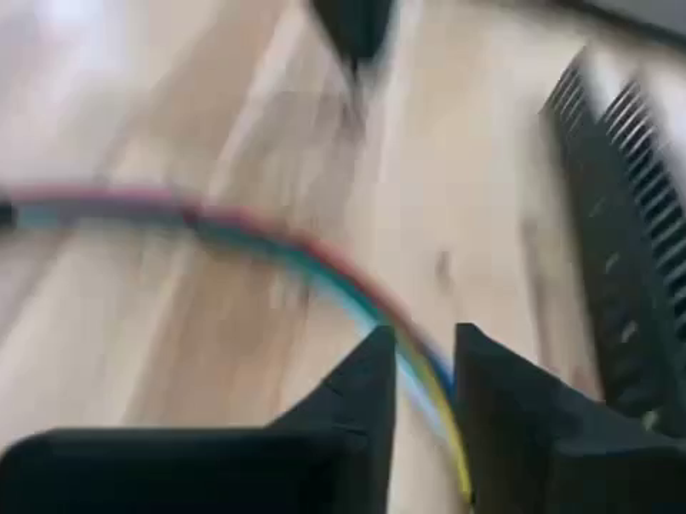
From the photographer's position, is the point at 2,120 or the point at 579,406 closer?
the point at 579,406

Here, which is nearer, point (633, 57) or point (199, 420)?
point (199, 420)

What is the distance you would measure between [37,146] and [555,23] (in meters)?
0.480

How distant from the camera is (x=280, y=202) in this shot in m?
0.242

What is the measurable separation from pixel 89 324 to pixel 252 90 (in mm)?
174

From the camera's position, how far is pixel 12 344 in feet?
0.563

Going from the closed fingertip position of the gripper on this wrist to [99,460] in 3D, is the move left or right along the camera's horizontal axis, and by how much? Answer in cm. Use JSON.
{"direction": "left", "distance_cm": 3.8}

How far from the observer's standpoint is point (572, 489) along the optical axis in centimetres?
5.3

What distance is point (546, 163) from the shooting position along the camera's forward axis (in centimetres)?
32.0

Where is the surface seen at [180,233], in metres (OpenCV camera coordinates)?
(-0.073, -0.011, 0.216)

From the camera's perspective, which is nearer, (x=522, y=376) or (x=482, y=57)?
(x=522, y=376)

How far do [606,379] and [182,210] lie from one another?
0.720 ft

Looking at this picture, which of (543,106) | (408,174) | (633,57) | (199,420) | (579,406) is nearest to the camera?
(579,406)

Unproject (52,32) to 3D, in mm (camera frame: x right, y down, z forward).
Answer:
(-168, -131, 282)

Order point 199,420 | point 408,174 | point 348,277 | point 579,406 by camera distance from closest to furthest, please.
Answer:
point 579,406 → point 199,420 → point 348,277 → point 408,174

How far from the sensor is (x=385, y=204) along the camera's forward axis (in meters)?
0.258

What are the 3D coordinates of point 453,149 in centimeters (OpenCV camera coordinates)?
(7.4, -7.2, 30.4)

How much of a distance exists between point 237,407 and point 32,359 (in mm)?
73

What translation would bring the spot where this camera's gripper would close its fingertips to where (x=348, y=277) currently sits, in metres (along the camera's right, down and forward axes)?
(-0.017, -0.009, 0.114)

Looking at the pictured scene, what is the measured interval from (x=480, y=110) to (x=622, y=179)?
12.7cm

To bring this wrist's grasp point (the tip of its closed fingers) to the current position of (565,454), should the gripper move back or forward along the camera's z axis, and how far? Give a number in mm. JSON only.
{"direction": "back", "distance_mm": 53}

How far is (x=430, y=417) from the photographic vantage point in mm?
187

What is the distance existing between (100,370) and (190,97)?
0.550 ft

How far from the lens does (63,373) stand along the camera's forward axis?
0.169m

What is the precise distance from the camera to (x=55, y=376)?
0.168 m

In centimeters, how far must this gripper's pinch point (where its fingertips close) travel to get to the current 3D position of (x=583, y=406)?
4.7

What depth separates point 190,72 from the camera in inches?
11.36
